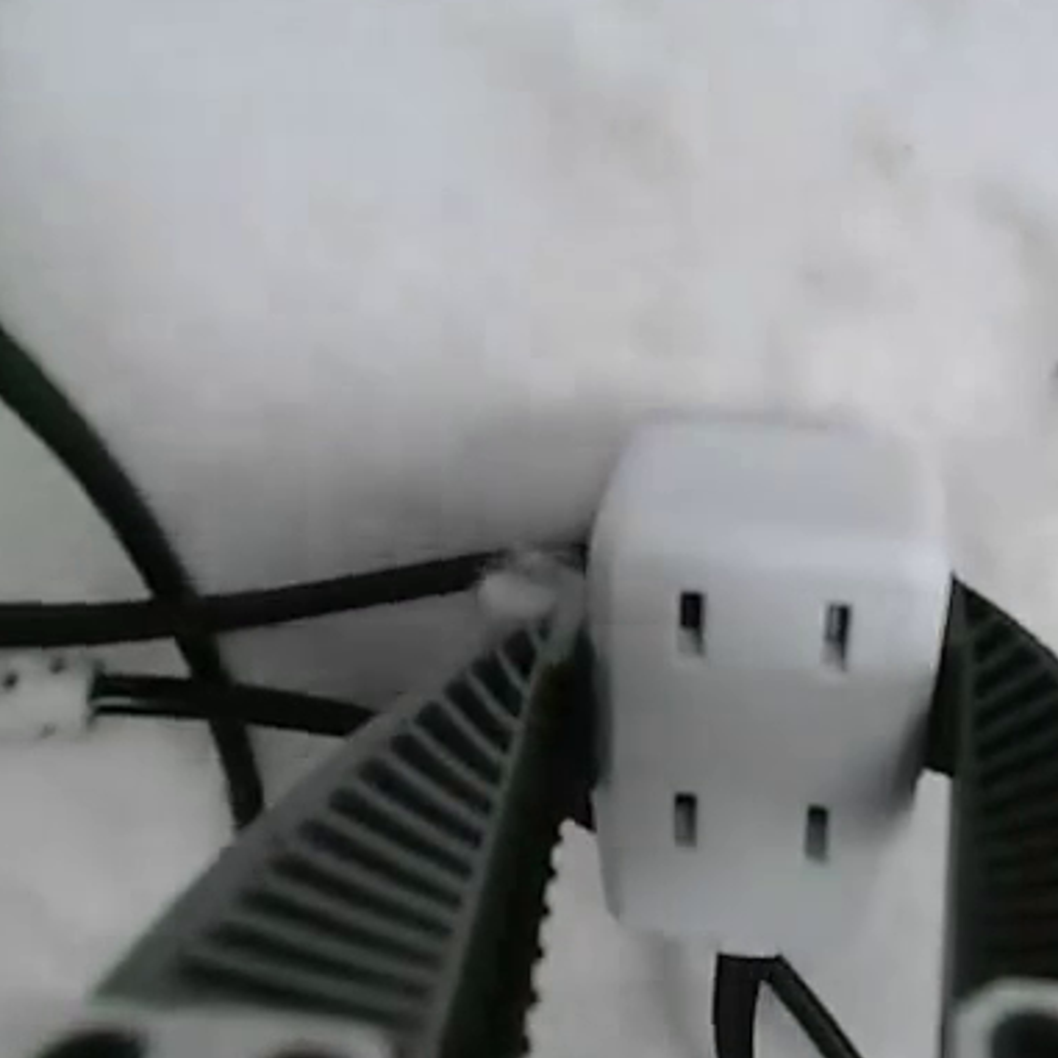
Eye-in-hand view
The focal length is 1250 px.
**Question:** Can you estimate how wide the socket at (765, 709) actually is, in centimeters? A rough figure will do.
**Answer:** 3 cm or so.

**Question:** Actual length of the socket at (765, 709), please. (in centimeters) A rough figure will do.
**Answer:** It comes to about 5 cm.

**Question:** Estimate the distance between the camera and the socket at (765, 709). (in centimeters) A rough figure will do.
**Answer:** Close to 12 cm.

